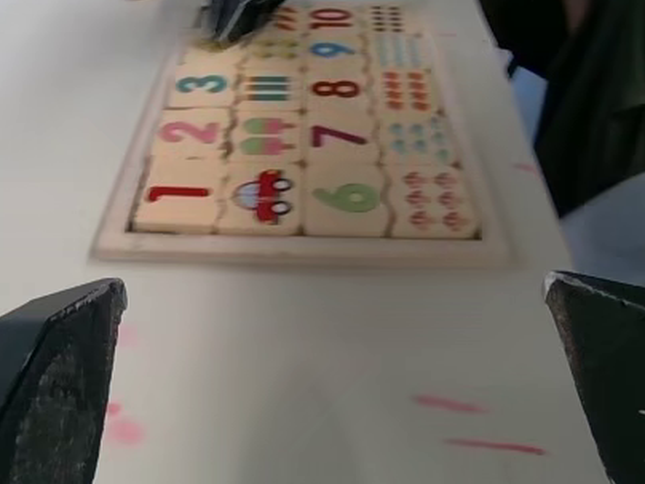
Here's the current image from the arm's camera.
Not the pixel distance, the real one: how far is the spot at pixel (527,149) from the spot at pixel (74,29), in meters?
0.236 m
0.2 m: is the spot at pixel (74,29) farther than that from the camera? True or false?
true
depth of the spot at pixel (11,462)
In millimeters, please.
60 mm
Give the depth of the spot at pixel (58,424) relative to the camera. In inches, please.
2.8 in
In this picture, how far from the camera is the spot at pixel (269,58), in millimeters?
294 mm
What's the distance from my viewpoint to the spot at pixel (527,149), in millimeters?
258 mm
